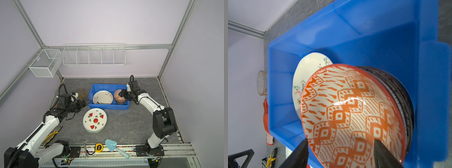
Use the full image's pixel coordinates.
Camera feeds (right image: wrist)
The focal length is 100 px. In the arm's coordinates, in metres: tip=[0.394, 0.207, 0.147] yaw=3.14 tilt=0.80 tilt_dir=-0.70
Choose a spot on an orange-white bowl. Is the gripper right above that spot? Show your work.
Orange-white bowl: pixel (351, 109)
Spot straight below the gripper: (364, 127)
Offset right in the image ≈ -0.019 m
Offset up in the image ≈ 0.020 m
Image right, in the arm's axes = (cos(yaw), sin(yaw)) = (cos(3.14), sin(3.14)) = (-1.000, 0.002)
Image up, in the arm's axes = (-sin(yaw), cos(yaw)) = (-0.002, -1.000)
Move = offset right × image right + offset up × image up = -0.019 × (-1.000, 0.002) + 0.020 × (-0.002, -1.000) = (0.019, -0.020) m
New position = tip + move = (0.394, 0.207) + (0.019, -0.020) = (0.413, 0.187) m
Length of the move = √(0.019² + (-0.020)²) = 0.028 m
Lined up (within 0.02 m)? 0.028 ≥ 0.02, so no
